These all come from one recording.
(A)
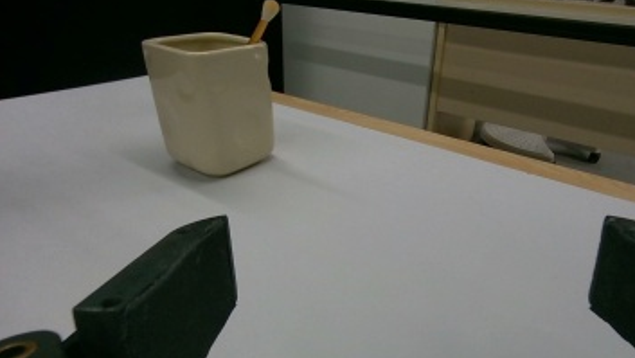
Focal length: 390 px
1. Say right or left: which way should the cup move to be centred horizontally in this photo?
right
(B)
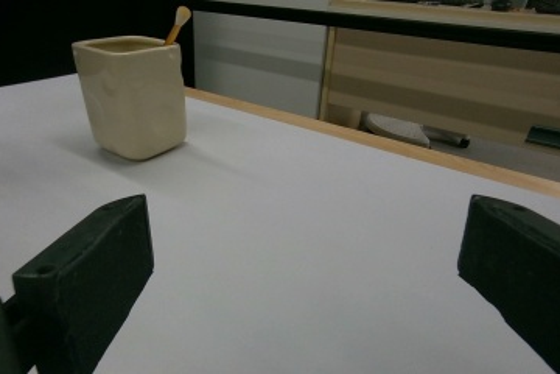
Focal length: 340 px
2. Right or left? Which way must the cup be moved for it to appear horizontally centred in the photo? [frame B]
right
